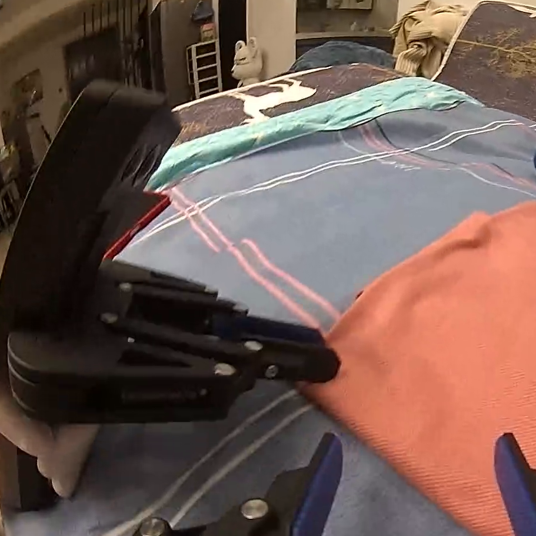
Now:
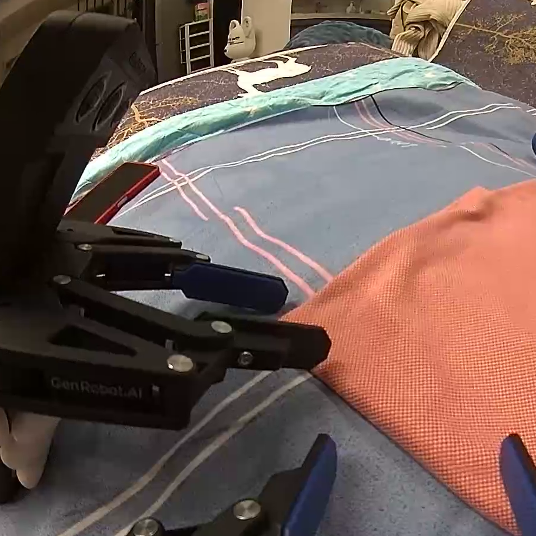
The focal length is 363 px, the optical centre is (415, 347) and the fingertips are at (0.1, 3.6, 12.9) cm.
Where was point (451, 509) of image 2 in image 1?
[443, 528]
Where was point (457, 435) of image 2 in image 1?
[451, 457]
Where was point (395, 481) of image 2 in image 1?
[391, 500]
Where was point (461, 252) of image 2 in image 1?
[459, 280]
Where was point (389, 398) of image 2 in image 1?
[388, 424]
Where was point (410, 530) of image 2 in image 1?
out of view
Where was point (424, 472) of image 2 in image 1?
[419, 494]
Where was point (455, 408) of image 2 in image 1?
[450, 432]
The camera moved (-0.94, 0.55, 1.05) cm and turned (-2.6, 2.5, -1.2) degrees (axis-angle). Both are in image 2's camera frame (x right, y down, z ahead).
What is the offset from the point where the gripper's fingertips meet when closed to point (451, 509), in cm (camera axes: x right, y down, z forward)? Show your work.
In image 1: (443, 528)
Lens distortion: large, but it has little effect on this depth
Corrected for the turn = (443, 528) rotated by (2.6, -2.5, 1.2) degrees = (423, 508)
Disparity in x = 423 - 451 = -28 px
Pixels from centre = 423 - 415 = 8 px
Depth = (focal length · move right - pixels from centre · move ahead) / disparity = (363 · (-0.94) - 8 · 1.05) / (-28) = (-341.22 - 8.4) / (-28) = -349.62 / (-28) = 12.5 cm
Right of the camera ≈ 1.3 cm
Down from the camera ≈ 6.0 cm
Offset = (right, down, depth) - fingertips = (1.3, 6.0, 12.5) - (0.1, 3.6, 12.9) = (1.2, 2.4, -0.4) cm
If I closed now, would that point be between the fingertips? no
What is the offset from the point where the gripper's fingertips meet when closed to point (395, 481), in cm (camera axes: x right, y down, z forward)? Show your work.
In image 1: (391, 500)
Lens distortion: small
Corrected for the turn = (391, 500) rotated by (2.6, -2.5, 1.2) degrees = (373, 481)
Disparity in x = 373 - 395 = -22 px
Pixels from centre = 373 - 415 = -42 px
Depth = (focal length · move right - pixels from centre · move ahead) / disparity = (363 · (-0.94) - (-42) · 1.05) / (-22) = (-341.22 - (-44.1)) / (-22) = -297.12 / (-22) = 13.5 cm
Right of the camera ≈ -0.8 cm
Down from the camera ≈ 5.2 cm
Offset = (right, down, depth) - fingertips = (-0.8, 5.2, 13.5) - (0.1, 3.6, 12.9) = (-0.9, 1.6, 0.6) cm
If I closed now, would that point be between the fingertips? maybe
